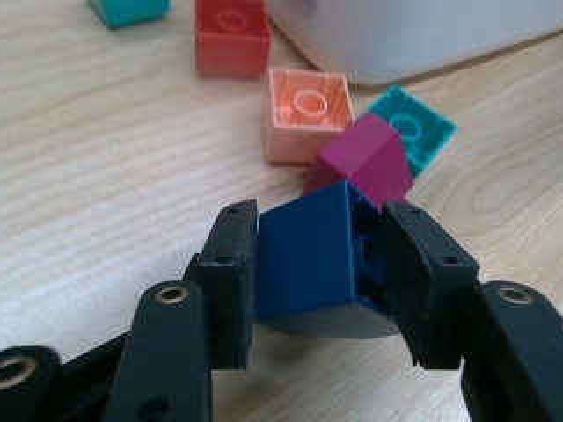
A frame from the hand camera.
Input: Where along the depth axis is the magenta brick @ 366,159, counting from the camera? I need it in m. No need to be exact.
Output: 0.12
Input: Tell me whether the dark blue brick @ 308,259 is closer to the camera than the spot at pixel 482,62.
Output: Yes.
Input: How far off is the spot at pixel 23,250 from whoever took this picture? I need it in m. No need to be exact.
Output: 0.12
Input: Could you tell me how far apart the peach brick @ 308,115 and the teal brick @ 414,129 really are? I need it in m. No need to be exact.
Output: 0.04
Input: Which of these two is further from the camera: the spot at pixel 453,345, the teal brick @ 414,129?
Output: teal brick @ 414,129
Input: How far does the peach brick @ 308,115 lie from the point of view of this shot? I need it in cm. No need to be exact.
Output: 14
